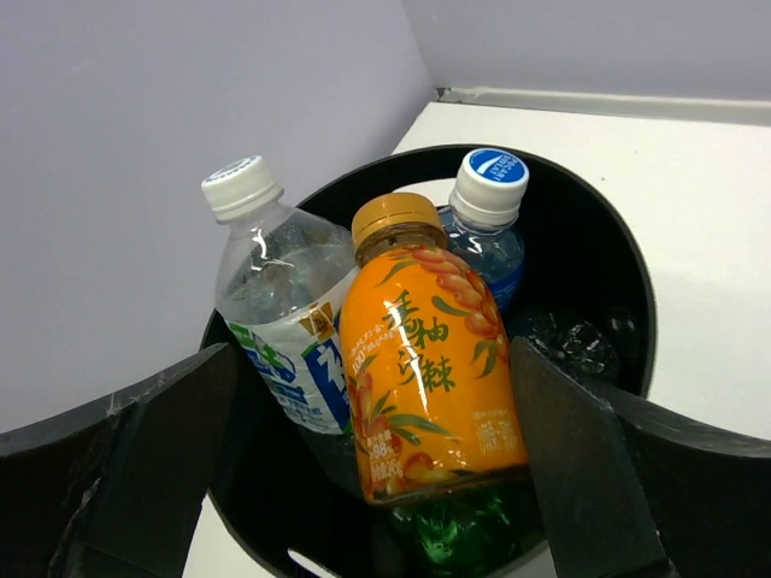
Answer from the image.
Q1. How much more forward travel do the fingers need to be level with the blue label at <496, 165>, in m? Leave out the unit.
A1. 0.090

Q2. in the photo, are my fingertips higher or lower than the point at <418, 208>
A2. lower

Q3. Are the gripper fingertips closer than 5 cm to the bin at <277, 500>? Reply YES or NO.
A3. NO

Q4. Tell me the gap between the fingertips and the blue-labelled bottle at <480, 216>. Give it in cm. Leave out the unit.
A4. 9.0

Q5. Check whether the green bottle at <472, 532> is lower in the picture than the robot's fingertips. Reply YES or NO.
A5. YES

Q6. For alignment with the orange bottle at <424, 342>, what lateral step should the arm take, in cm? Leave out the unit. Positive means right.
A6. +1.7

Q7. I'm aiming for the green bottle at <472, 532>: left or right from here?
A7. right

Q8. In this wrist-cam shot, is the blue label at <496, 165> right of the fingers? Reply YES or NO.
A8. YES

